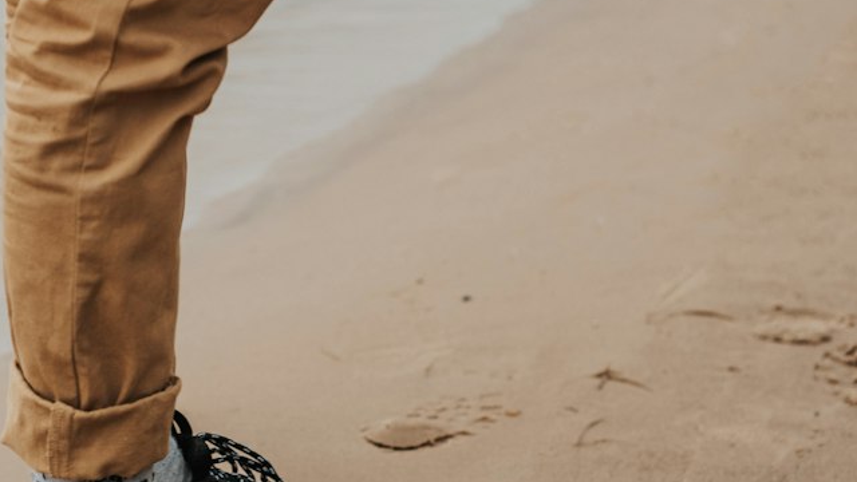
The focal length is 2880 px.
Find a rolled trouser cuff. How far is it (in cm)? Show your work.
Location: (87, 433)
Edge pixels: (4, 430), (170, 434)
Apparent size = √((170 - 4)² + (434 - 430)²) = 166 px
Real size ≈ 10.9 cm
Distance from the camera = focal length · real size / apparent size = 2880 · 10.9 / 166 = 189.1 cm
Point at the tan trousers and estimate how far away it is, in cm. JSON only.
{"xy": [118, 127], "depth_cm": 181.6}
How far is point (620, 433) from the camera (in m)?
2.460
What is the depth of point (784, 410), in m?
2.457
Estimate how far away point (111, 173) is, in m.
1.818
